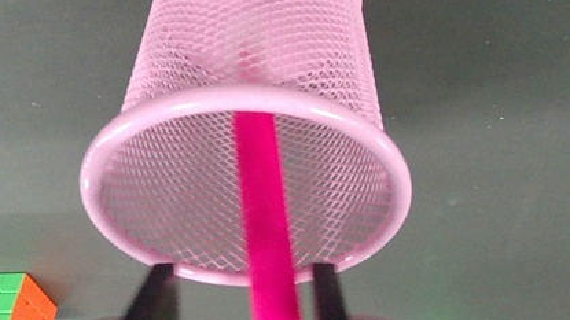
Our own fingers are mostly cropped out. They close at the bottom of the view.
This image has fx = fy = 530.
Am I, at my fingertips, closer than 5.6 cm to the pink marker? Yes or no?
Yes.
